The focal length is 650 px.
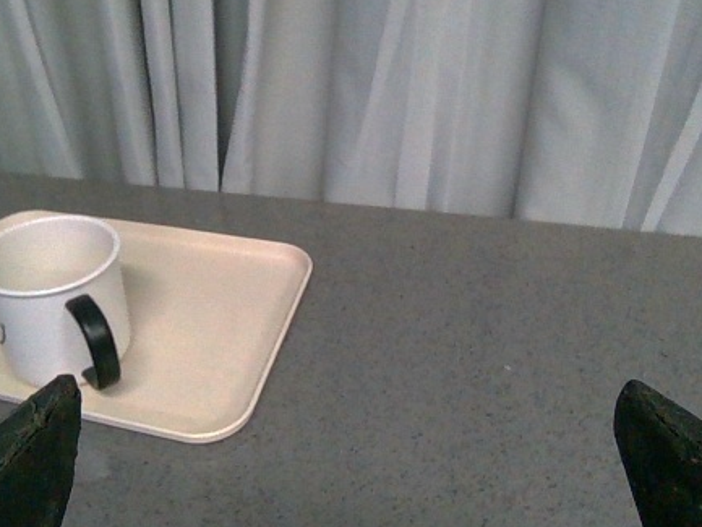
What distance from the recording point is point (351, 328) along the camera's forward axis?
497 millimetres

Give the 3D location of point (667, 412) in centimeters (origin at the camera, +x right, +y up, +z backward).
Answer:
(4.3, -2.0, -9.3)

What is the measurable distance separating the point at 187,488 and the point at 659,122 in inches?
18.44

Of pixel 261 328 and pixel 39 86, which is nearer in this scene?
pixel 261 328

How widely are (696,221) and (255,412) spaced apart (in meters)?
0.443

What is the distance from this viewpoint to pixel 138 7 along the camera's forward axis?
1.917 feet

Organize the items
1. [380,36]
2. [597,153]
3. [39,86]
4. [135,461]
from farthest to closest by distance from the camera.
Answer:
[39,86] > [597,153] > [380,36] > [135,461]

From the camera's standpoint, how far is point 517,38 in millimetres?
573

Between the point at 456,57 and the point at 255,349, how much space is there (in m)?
0.307

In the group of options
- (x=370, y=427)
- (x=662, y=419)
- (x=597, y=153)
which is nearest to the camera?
(x=662, y=419)

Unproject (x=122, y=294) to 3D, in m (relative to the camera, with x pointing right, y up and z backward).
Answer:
(-0.157, -0.021, -0.431)

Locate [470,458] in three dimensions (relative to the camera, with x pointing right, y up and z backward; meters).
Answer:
(0.072, -0.117, -0.398)

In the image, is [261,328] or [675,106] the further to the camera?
[675,106]

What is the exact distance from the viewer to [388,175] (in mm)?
635

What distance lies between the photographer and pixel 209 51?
590 mm

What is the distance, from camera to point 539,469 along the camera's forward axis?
15.54 inches

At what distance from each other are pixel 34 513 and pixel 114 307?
1.166ft

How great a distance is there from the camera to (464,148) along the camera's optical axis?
0.628 metres

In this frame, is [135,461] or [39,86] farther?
[39,86]

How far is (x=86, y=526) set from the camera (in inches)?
13.46

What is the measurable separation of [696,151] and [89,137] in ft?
1.943

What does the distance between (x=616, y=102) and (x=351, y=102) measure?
0.223m

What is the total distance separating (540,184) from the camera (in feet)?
2.030
